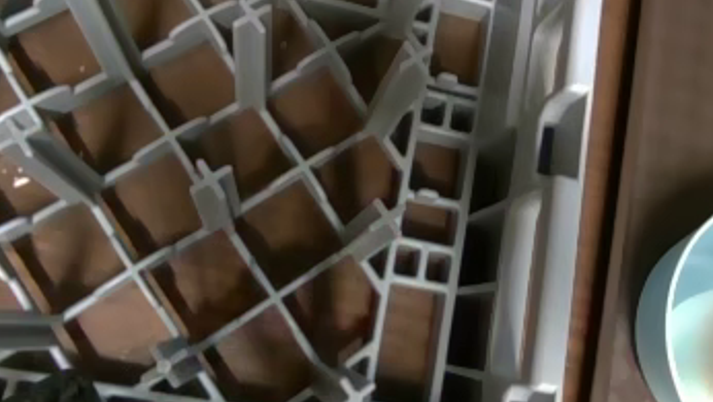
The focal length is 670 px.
**Question:** Estimate how far from the lens the point at 167,341 is. Report lengths in inches.
**Answer:** 10.7 in

**Question:** Does the gap between the lens and the point at 501,238 exceed 17 in? Reply YES or NO.
**Answer:** NO

**Question:** Can you tell how far the point at 604,400 is from the camera? Report lengths in inches.
**Answer:** 11.5 in

**Question:** What's the 3D distance the point at 604,400 to the point at 167,341? Report lengths in inches.
**Answer:** 7.4 in

**Question:** Pick the nearer of the point at 563,29 and the point at 326,264.
**Answer:** The point at 563,29

**Question:** Check whether the distance from the camera to the point at 670,378 exceeds 4.5 in. Reply YES or NO.
**Answer:** YES

